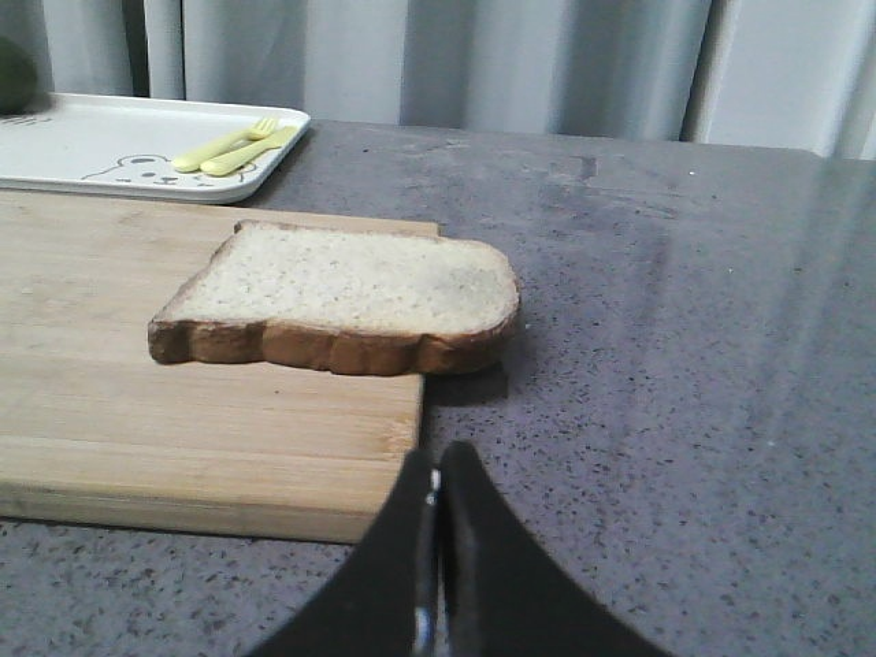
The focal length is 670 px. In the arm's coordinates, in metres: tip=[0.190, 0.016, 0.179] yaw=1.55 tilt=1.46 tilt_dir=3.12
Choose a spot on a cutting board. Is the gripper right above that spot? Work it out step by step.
Cutting board: pixel (117, 438)
Where the gripper would land: below the image
Offset right in the image: about -0.104 m
Offset up in the image: about 0.083 m
Image right, in the arm's axes = (cos(yaw), sin(yaw)) = (cos(1.55), sin(1.55)) = (0.021, 1.000)
Image up, in the arm's axes = (-sin(yaw), cos(yaw)) = (-1.000, 0.021)
Move = offset right * image right + offset up * image up = -0.104 * (0.021, 1.000) + 0.083 * (-1.000, 0.021) = (-0.085, -0.102) m
New position = tip + move = (0.190, 0.016) + (-0.085, -0.102) = (0.105, -0.086) m
Distance to move = sqrt((-0.085)^2 + (-0.102)^2) = 0.133 m
Lined up (within 0.02 m)? 0.133 >= 0.02, so no
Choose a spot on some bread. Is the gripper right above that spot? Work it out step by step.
Bread: pixel (388, 304)
Where the gripper would land: below the image
Offset right in the image: about -0.022 m
Offset up in the image: about 0.155 m
Image right, in the arm's axes = (cos(yaw), sin(yaw)) = (cos(1.55), sin(1.55)) = (0.021, 1.000)
Image up, in the arm's axes = (-sin(yaw), cos(yaw)) = (-1.000, 0.021)
Move = offset right * image right + offset up * image up = -0.022 * (0.021, 1.000) + 0.155 * (-1.000, 0.021) = (-0.155, -0.019) m
New position = tip + move = (0.190, 0.016) + (-0.155, -0.019) = (0.035, -0.003) m
Distance to move = sqrt((-0.155)^2 + (-0.019)^2) = 0.156 m
Lined up (within 0.02 m)? 0.156 >= 0.02, so no
